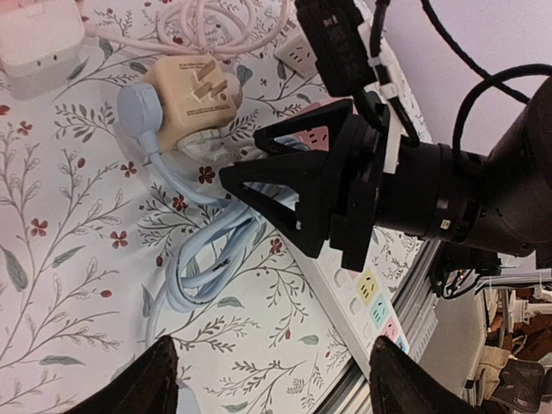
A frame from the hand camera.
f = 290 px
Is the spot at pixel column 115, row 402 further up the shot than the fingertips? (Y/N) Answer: N
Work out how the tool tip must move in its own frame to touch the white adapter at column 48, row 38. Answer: left: 155 millimetres, up: 131 millimetres and forward: 111 millimetres
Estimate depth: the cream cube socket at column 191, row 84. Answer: 182 millimetres
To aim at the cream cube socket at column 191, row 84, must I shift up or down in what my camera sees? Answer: up
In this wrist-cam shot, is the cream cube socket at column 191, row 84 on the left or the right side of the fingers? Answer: left
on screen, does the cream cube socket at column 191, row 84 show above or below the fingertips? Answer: above
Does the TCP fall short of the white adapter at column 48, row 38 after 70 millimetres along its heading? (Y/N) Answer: Y
